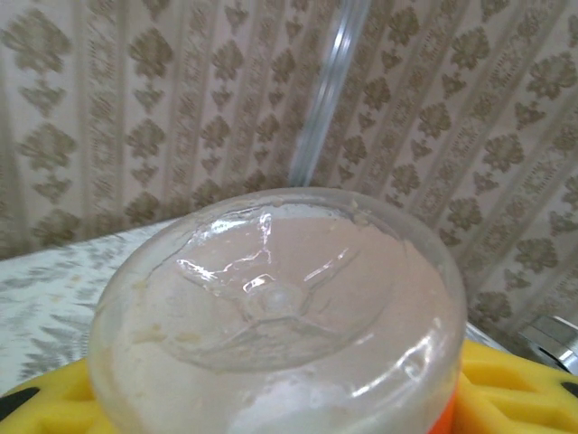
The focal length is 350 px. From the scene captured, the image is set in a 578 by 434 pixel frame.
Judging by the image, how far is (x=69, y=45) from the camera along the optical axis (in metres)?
0.432

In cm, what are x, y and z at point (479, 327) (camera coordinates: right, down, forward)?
(39.1, 23.0, 72.9)

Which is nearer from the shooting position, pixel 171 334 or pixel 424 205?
pixel 171 334

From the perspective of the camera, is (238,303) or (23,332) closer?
(238,303)

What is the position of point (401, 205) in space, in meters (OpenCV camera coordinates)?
(0.244, -0.027, 0.783)

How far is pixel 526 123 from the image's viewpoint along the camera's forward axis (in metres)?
0.593

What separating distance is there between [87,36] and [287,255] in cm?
50.0

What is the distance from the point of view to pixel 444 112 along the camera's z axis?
67.6 cm

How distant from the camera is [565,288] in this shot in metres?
0.611

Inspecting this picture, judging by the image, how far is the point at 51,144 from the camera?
18.85 inches

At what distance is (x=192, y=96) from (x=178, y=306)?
0.590 m

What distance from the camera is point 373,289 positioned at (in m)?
0.069

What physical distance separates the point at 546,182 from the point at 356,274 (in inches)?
26.51

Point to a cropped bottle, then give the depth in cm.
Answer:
(281, 308), 7.0 cm

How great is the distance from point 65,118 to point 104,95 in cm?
6.1

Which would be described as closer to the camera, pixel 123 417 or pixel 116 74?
pixel 123 417

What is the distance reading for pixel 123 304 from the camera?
71 millimetres

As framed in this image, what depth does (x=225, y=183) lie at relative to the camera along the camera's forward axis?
0.776 metres
